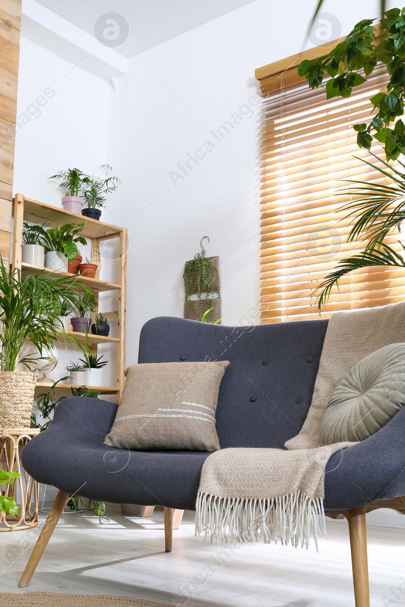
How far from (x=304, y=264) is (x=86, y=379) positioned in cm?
152

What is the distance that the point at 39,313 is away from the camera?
123 inches

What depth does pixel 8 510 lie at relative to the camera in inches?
108

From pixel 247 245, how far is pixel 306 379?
5.93ft

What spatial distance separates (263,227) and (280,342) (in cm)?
161

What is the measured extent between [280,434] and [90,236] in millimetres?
2787

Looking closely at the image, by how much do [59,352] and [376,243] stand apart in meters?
2.60

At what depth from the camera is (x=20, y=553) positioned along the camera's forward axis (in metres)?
2.41

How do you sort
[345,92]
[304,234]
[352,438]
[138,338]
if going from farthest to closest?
1. [138,338]
2. [304,234]
3. [345,92]
4. [352,438]

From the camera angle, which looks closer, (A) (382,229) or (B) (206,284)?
(A) (382,229)

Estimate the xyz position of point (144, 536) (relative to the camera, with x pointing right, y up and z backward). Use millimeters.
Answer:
(-261, -1045, -2839)

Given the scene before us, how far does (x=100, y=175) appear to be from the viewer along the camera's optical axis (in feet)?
15.4

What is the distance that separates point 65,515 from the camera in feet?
11.4

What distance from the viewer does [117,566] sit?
2.19 meters

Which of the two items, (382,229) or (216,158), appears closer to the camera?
(382,229)

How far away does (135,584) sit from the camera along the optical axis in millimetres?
1938

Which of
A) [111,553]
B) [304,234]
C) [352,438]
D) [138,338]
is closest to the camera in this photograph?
[352,438]

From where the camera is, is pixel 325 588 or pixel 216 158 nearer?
pixel 325 588

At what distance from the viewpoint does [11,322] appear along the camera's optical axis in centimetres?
314

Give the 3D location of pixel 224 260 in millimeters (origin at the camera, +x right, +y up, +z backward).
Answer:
(133, 260, -3960)

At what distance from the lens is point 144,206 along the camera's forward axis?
14.6ft

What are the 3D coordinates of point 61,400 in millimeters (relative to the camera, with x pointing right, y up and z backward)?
(-465, -323, -2135)

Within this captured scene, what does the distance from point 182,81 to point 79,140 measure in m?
0.81
